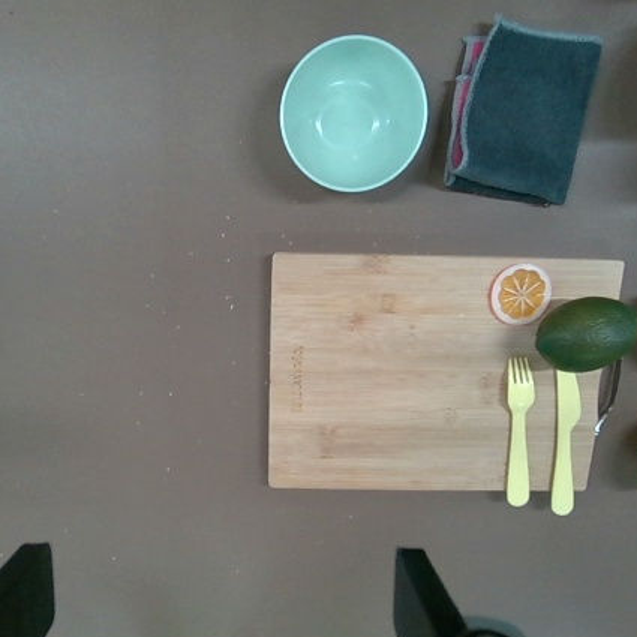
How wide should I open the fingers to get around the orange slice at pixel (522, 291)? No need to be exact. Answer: ~6 cm
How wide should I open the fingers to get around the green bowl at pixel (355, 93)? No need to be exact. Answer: ~12 cm
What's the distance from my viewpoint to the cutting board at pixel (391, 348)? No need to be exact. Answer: ~56 cm
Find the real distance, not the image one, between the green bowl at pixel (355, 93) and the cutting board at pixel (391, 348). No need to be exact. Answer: ~23 cm
